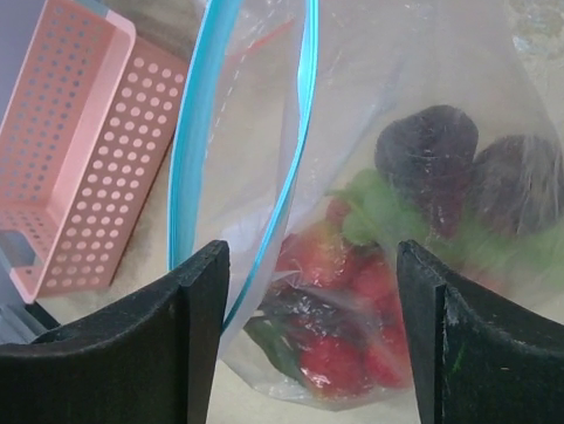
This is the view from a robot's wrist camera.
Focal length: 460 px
Which is closer to where the photo was taken from, the surface at 141,419 or the surface at 172,108? -> The surface at 141,419.
Find the difference in distance from the camera, the surface at 238,154 versus the surface at 413,267. -> Approx. 0.309 meters.
The surface at 528,0 — depth? -> Approx. 0.280 meters.
Ranking the surface at 272,26 and the surface at 41,159 by distance from the camera, which comes out farther? -> The surface at 41,159.
Tell me the distance between the surface at 528,0 and the surface at 41,159. -> Approx. 0.577 meters.
